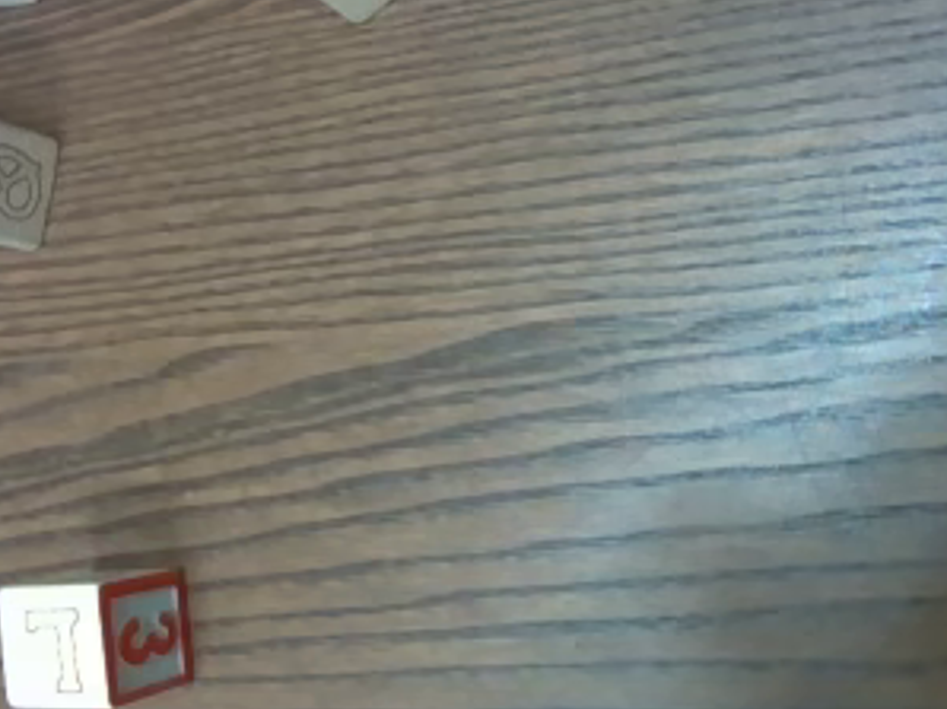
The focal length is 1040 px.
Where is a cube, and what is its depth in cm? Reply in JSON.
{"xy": [100, 637], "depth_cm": 23.4}
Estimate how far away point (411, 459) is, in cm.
24.0
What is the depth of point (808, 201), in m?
0.208
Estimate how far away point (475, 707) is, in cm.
23.9
